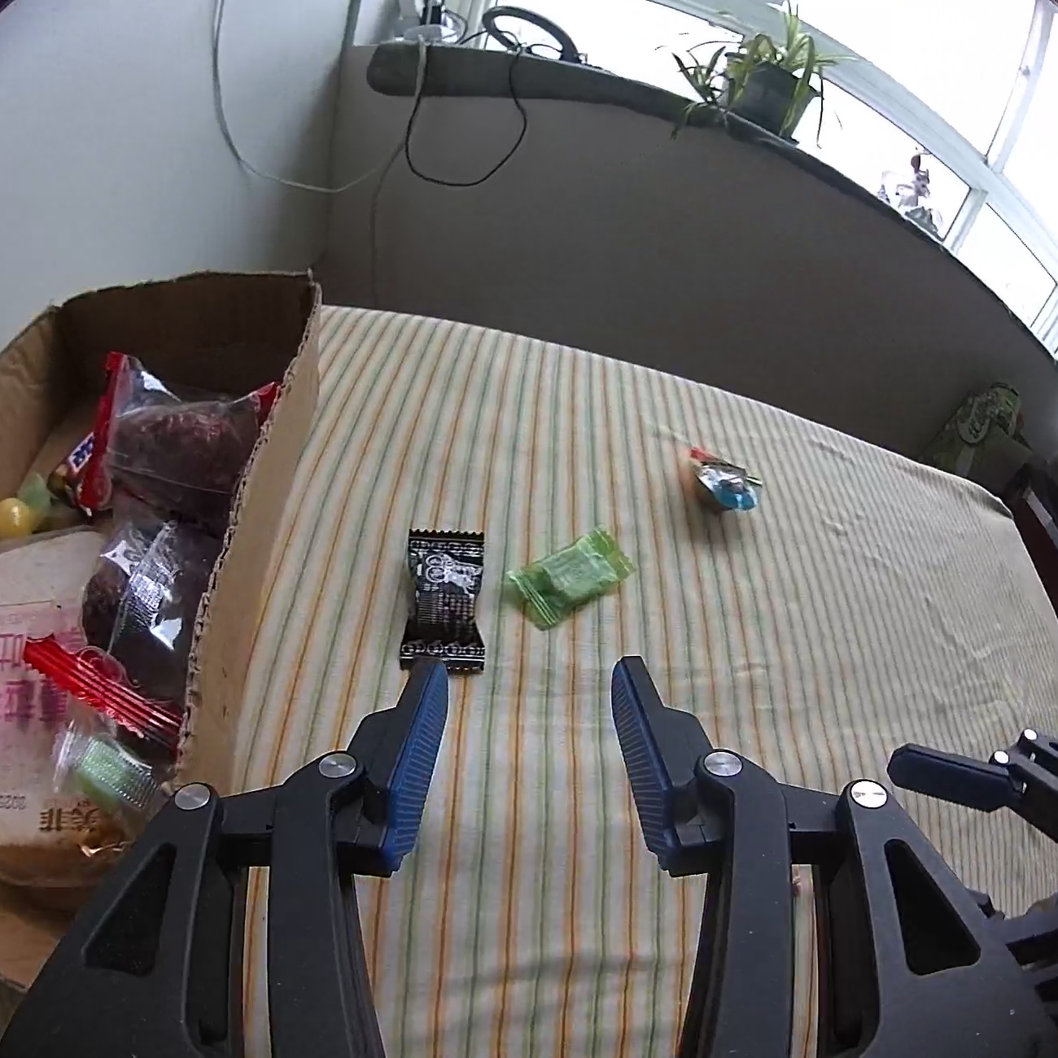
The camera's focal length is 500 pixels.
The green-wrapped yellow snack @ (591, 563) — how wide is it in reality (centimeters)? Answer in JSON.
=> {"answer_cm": 2.2}
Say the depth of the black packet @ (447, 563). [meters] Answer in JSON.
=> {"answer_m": 0.176}
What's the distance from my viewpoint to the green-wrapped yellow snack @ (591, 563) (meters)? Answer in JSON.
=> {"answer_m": 0.195}
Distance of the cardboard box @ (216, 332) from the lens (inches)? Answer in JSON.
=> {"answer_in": 7.4}
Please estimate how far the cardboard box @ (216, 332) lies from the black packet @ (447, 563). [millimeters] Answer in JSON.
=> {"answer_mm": 161}
